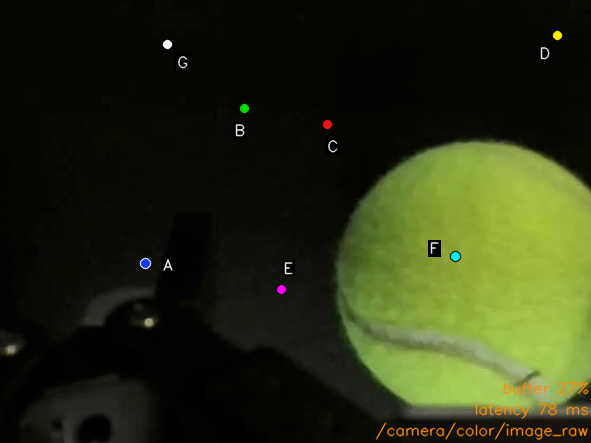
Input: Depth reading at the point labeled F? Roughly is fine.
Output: It's 17 centimeters away.
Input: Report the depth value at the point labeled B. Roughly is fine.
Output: 22 centimeters.
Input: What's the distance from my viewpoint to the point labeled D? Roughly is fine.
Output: That's 22 centimeters.
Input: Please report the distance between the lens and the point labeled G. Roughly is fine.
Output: Roughly 21 centimeters from the viewpoint.
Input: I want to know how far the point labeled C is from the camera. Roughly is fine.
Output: The point labeled C sits about 22 centimeters away.
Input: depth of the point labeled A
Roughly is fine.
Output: It's roughly 23 centimeters from the lens.
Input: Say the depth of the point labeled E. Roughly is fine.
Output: It's roughly 23 centimeters from the lens.
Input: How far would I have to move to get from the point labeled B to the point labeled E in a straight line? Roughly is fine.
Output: Best guess: 5 centimeters.
